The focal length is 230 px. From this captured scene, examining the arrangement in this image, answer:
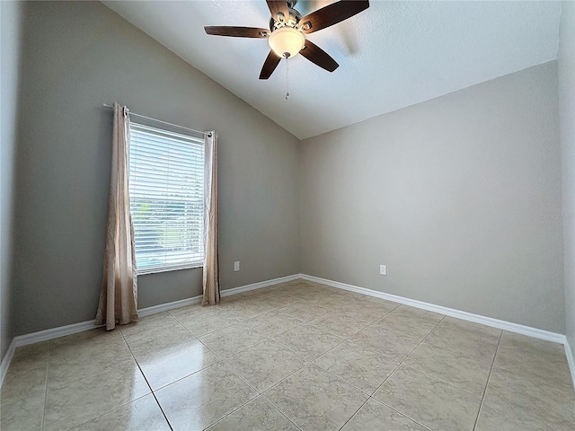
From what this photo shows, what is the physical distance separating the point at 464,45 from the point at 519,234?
176cm

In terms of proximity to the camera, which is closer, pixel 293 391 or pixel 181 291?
pixel 293 391

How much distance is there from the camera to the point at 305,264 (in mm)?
4055

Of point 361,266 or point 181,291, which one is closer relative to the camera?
point 181,291

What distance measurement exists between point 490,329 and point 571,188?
140 centimetres

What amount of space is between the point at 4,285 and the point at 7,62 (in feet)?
5.01

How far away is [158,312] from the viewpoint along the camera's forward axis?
2.58m

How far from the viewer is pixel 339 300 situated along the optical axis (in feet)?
9.78

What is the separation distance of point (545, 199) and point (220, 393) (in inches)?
117

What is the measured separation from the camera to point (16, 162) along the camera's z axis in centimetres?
183

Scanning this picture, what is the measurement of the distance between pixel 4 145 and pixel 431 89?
3.72 m

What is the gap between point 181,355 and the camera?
1774 millimetres

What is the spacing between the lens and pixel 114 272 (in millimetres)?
2186

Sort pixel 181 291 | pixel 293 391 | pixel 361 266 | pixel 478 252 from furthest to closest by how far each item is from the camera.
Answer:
pixel 361 266 → pixel 181 291 → pixel 478 252 → pixel 293 391

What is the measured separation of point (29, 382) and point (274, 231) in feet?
9.21

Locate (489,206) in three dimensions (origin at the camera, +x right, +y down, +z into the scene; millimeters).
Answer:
(1986, -84, 2287)

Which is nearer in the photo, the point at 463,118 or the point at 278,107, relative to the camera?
the point at 463,118

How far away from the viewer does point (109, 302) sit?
2.14 metres

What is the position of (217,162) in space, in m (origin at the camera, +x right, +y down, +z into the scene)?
(-0.92, -0.70, 3.06)

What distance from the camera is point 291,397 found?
4.41 feet

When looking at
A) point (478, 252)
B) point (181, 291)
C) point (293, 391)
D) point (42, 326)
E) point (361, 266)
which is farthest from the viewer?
point (361, 266)

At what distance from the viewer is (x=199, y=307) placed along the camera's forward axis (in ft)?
9.01

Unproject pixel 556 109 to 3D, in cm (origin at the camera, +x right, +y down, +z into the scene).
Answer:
(230, -91, 199)
